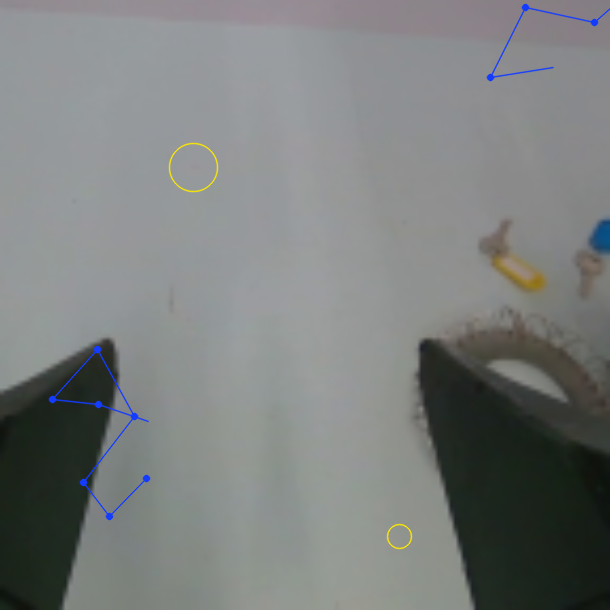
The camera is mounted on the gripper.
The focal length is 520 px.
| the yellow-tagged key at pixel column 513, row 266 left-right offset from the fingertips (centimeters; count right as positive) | 21.7 |
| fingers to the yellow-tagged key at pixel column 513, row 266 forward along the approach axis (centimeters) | 23.1 |
